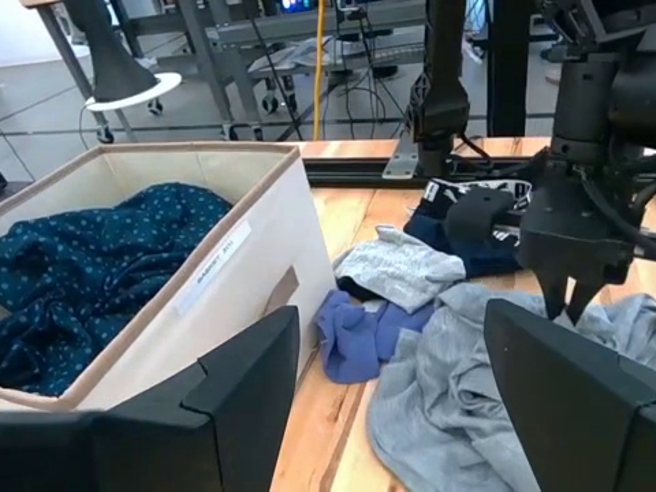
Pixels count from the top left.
closer to camera (the small blue-violet cloth located at 350,335 vs the spot at 379,427) ... The spot at 379,427.
straight-line distance the beige box located at 234,253 to the grey shirt located at 461,383 ... 9.0 in.
closer to camera (the beige box located at 234,253 vs the spot at 500,328) ... The spot at 500,328.
depth at the dotted navy cloth located at 75,274 ... 15.5 in.
range to the grey shirt located at 461,383 ... 15.3 in.
farther one between the spot at 220,25 and the spot at 166,365 ... The spot at 220,25.
